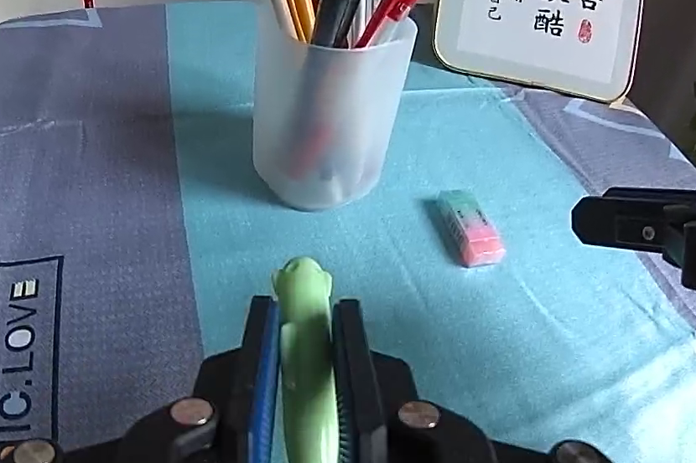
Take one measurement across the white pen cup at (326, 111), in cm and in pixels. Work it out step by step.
Actual span: about 7.0 cm
Opposite edges: (254, 104), (395, 118)
Span in the image = sqrt((395 - 254)^2 + (118 - 104)^2) = 142 px
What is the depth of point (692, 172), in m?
0.34
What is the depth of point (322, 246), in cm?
25.1
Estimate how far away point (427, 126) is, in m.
0.34
